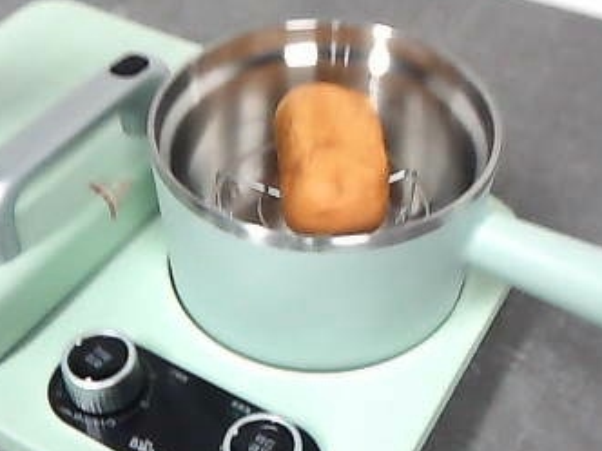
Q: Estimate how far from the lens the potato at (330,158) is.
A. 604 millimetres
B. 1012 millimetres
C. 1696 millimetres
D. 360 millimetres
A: D
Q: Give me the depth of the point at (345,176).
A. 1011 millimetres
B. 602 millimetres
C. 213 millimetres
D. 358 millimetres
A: D
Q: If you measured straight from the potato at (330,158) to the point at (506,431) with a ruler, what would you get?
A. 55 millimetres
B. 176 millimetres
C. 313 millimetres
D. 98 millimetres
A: B
